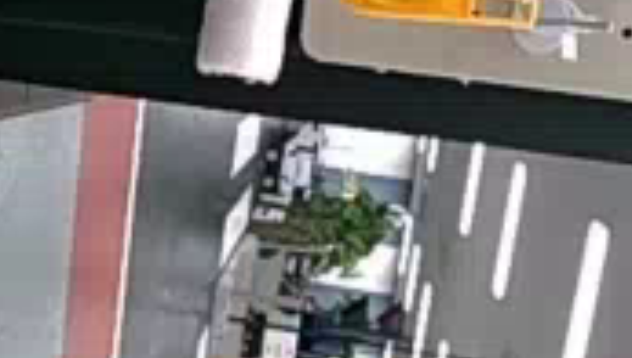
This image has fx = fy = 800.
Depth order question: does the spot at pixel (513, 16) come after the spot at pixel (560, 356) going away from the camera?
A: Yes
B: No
B
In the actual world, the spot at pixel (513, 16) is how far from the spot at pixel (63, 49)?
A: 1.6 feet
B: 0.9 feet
B
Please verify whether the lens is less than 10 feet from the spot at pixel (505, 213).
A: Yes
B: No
B
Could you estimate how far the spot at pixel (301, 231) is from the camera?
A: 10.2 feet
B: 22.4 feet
B
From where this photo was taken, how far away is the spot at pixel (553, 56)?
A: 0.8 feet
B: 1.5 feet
B
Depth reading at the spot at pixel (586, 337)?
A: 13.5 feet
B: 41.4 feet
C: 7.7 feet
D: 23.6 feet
A
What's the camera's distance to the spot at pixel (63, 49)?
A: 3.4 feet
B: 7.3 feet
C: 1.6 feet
C
